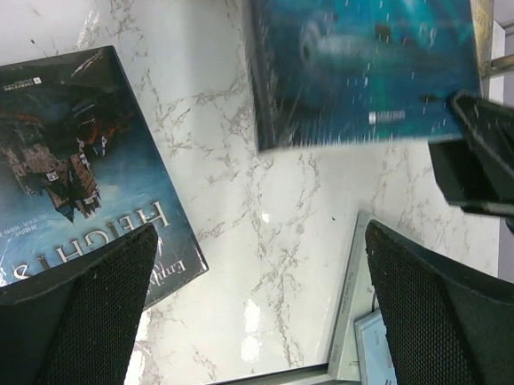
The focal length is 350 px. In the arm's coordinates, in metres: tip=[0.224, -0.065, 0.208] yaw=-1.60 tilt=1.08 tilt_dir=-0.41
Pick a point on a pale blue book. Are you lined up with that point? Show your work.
Pale blue book: at (375, 363)
Where the gripper would land if lowered vertically: (133, 221)
Offset right in the image ~ 0.306 m
Offset up in the image ~ -0.189 m
Image right, in the arm's axes = (cos(yaw), sin(yaw)) = (cos(-1.60), sin(-1.60)) = (-0.029, -1.000)
Image up, in the arm's axes = (-sin(yaw), cos(yaw)) = (1.000, -0.029)
Move = offset right * image right + offset up * image up = 0.306 * (-0.029, -1.000) + (-0.189) * (1.000, -0.029) = (-0.198, -0.301) m
Goal = tip + move = (0.224, -0.065) + (-0.198, -0.301) = (0.026, -0.366) m
Length of the move = sqrt((-0.198)**2 + (-0.301)**2) = 0.360 m
Lined up (within 0.02 m)? 0.360 >= 0.02, so no
